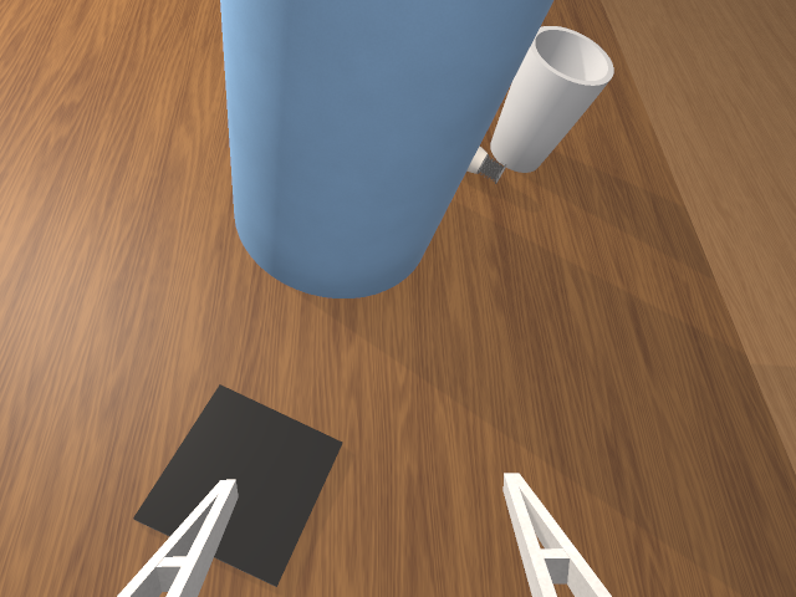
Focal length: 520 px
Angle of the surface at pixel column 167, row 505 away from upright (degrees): 90 degrees
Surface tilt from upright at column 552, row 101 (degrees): 5 degrees
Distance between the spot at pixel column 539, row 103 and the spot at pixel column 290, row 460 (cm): 28.4 centimeters
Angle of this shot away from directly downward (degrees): 34 degrees
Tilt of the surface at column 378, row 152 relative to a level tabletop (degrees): 89 degrees
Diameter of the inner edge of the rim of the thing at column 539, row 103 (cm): 5.4 centimeters
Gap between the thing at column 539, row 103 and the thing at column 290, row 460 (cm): 26.0 centimeters
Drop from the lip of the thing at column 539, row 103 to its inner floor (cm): 8.8 centimeters
